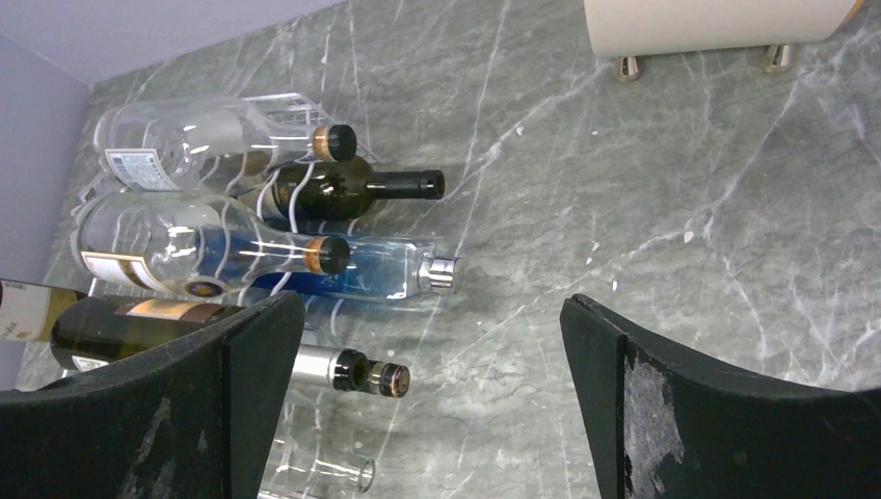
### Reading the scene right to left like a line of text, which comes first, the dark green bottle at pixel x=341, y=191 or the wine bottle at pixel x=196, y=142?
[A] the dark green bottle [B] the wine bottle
[A] the dark green bottle

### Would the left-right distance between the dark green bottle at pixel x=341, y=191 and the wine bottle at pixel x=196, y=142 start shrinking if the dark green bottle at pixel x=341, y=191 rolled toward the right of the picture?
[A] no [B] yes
[A] no

